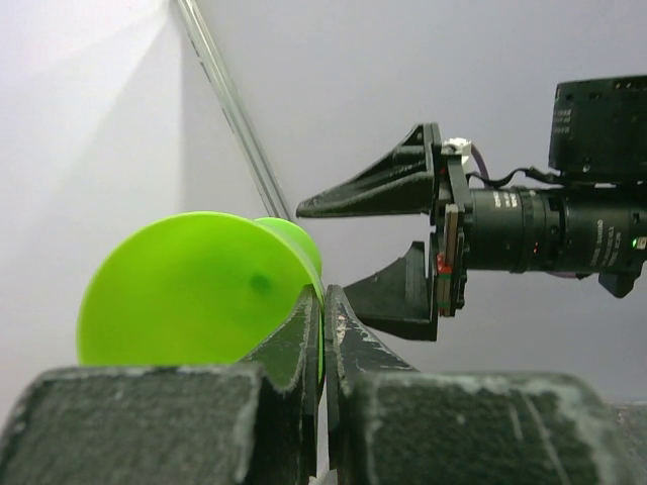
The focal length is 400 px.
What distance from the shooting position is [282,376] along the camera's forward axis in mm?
70

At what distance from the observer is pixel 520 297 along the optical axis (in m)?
0.674

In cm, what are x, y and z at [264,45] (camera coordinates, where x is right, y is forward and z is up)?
(-12.3, 73.7, 36.8)

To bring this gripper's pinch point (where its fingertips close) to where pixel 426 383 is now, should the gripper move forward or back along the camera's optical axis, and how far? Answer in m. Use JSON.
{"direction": "back", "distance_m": 0.115}

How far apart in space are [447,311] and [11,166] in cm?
51.5

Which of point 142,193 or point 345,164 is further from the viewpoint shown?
point 345,164

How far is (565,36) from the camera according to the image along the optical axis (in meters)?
0.539

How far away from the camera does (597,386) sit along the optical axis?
0.662 meters

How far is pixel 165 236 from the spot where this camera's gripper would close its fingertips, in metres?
0.061

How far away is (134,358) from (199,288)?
0.112ft

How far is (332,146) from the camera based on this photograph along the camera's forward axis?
0.743m

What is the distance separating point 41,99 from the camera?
50.8 cm

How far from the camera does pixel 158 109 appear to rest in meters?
0.660

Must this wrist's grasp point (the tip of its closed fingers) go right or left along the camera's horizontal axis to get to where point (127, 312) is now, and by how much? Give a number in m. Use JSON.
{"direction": "left", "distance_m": 0.070}

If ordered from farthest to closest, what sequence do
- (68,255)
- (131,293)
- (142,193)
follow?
(142,193) > (68,255) > (131,293)

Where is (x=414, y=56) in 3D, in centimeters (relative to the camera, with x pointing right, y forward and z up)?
(13.7, 63.0, 29.9)

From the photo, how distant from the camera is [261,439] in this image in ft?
0.125

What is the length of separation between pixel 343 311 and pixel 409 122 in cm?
61.2

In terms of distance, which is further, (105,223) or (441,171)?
(105,223)

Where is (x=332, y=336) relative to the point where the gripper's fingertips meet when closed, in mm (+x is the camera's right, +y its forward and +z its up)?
(3, -53, -4)

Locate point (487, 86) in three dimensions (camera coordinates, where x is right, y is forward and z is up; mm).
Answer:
(242, 600, 238)

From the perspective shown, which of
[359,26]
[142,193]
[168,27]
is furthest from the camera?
[168,27]

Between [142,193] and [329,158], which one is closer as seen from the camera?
[142,193]

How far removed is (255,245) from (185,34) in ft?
2.528

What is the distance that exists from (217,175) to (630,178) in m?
0.641

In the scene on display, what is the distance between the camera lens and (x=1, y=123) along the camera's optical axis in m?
0.463

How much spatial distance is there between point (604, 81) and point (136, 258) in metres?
0.249
